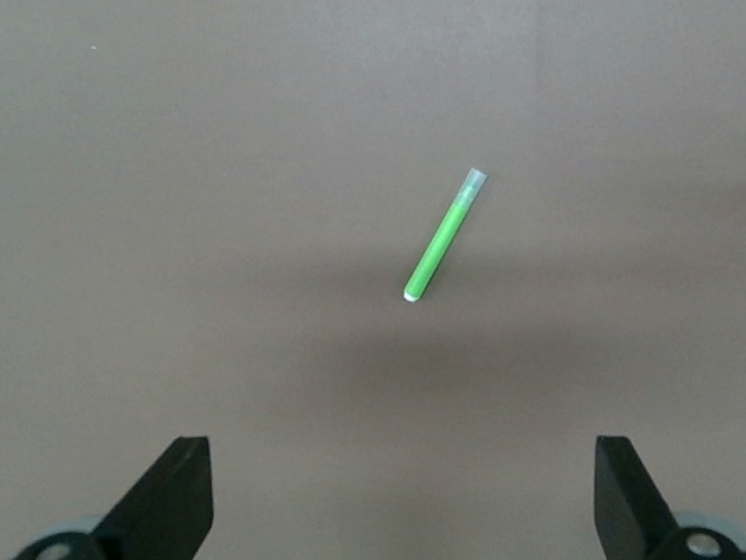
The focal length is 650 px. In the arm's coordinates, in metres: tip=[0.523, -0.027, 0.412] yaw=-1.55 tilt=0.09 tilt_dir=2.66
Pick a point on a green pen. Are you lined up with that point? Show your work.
Green pen: pixel (449, 226)
Going straight down, the gripper lands at: (454, 194)
Offset right in the picture ≈ -0.006 m
Offset up in the picture ≈ -0.028 m
Picture right, in the arm's axes = (cos(yaw), sin(yaw)) = (cos(-1.55), sin(-1.55)) = (0.021, -1.000)
Picture up, in the arm's axes = (-sin(yaw), cos(yaw)) = (1.000, 0.021)
Move = offset right × picture right + offset up × picture up = -0.006 × (0.021, -1.000) + (-0.028) × (1.000, 0.021) = (-0.028, 0.005) m
Goal = tip + move = (0.523, -0.027) + (-0.028, 0.005) = (0.495, -0.022) m
Distance to move = √((-0.028)² + 0.005²) = 0.028 m
Lined up (within 0.02 m)? 0.028 ≥ 0.02, so no
